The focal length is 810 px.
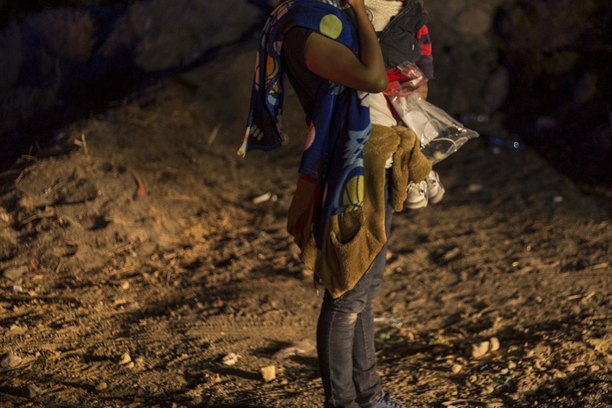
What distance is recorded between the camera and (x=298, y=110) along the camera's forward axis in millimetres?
8535

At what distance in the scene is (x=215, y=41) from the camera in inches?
365

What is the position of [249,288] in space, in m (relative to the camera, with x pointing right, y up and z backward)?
(-0.34, -0.52, -5.07)

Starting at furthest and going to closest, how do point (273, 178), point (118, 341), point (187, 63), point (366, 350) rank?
1. point (187, 63)
2. point (273, 178)
3. point (118, 341)
4. point (366, 350)

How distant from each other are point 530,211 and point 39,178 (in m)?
3.62

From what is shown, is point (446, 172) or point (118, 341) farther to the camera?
point (446, 172)

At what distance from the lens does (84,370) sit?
3.90m

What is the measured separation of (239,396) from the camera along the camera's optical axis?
12.2 ft

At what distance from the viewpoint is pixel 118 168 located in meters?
6.28

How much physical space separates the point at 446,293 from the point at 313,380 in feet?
4.36

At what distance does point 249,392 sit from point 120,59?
6513 millimetres

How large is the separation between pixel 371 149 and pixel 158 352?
193 cm

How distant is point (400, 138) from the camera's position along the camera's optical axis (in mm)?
2858

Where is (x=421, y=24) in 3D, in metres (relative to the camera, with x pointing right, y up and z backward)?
(0.43, 0.67, -2.98)

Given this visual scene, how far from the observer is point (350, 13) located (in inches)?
107

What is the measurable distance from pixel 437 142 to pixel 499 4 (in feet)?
23.7

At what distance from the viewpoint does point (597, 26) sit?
8.69 metres

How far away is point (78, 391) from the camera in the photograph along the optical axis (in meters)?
3.68

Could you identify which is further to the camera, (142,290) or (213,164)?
(213,164)

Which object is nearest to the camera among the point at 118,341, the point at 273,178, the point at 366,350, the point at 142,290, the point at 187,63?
the point at 366,350

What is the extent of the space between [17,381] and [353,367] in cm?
156

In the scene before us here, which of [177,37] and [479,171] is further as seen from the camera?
[177,37]

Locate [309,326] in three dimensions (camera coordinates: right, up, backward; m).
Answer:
(0.02, -0.69, -4.57)
